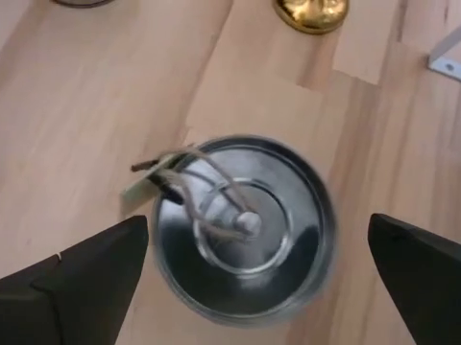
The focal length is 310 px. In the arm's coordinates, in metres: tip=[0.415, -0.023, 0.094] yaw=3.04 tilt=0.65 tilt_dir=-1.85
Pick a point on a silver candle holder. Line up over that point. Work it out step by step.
Silver candle holder: pixel (238, 225)
Spot straight below the gripper: (251, 232)
Offset right in the image ~ -0.005 m
Offset up in the image ~ 0.002 m
Image right, in the arm's axes = (cos(yaw), sin(yaw)) = (cos(3.04), sin(3.04)) = (-0.995, 0.101)
Image up, in the arm's axes = (-sin(yaw), cos(yaw)) = (-0.101, -0.995)
Move = offset right * image right + offset up * image up = -0.005 * (-0.995, 0.101) + 0.002 * (-0.101, -0.995) = (0.005, -0.002) m
New position = tip + move = (0.415, -0.023) + (0.005, -0.002) = (0.420, -0.025) m
Length of the move = sqrt(0.005**2 + (-0.002)**2) = 0.005 m
Lined up before moving (within 0.02 m)? 0.005 < 0.02, so yes
